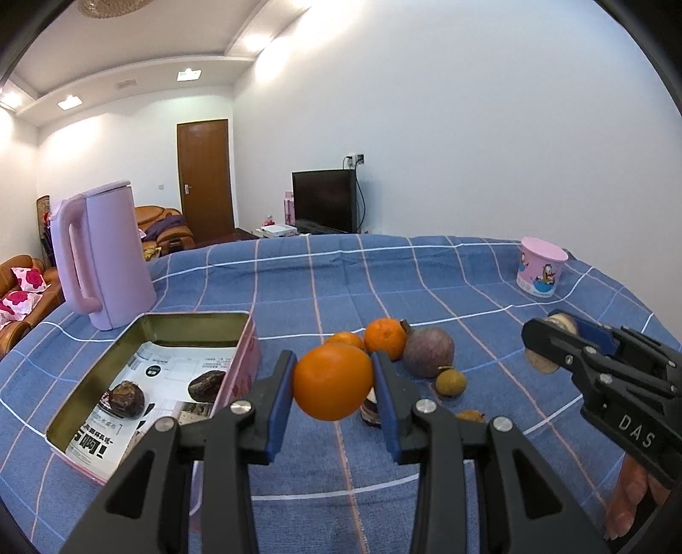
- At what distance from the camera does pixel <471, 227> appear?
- 113.1cm
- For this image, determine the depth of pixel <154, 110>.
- 258.0cm
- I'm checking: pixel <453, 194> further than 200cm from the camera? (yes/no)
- No
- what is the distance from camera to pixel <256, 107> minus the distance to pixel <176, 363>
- 242.1cm
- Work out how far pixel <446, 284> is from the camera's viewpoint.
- 41.0cm
